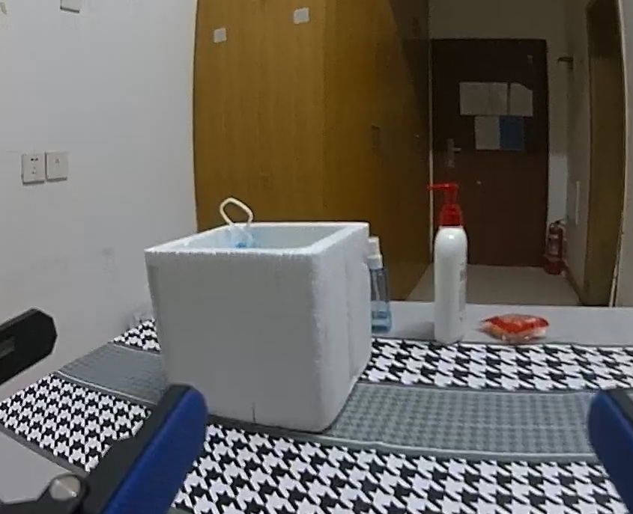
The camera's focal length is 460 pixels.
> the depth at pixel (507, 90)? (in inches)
It's 139.5 in away.
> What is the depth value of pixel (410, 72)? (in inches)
Pixel (410, 72) sits about 118.1 in away.
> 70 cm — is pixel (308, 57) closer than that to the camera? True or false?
False
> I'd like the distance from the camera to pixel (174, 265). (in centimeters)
Maybe 39.4 cm.
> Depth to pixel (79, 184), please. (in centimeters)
It's 129.6 cm away.
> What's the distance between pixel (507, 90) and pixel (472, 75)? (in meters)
My estimate is 0.342 m.
